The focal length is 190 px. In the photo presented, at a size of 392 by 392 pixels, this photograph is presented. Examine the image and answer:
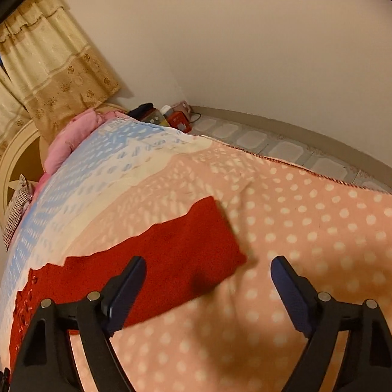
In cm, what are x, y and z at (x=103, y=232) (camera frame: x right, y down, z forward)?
(-15.3, 5.8, 27.6)

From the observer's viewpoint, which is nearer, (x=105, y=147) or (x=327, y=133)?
(x=105, y=147)

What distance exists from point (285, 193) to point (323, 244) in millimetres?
73

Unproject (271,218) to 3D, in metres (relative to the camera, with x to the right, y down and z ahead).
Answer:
(0.072, 0.021, 0.168)

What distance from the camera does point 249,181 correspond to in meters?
0.22

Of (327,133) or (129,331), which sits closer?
(129,331)

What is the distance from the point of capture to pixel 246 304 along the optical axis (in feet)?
0.40

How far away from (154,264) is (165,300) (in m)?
0.04

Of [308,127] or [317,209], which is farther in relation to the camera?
[308,127]

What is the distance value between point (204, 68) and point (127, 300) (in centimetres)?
159.4

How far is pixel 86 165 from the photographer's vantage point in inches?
22.99

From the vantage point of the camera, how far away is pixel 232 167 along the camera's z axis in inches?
10.09

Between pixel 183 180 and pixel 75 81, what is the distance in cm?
168.6

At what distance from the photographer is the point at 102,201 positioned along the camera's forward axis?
344 mm

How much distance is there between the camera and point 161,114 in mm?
1476

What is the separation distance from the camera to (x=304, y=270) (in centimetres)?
11.9

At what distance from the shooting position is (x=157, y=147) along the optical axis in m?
0.39
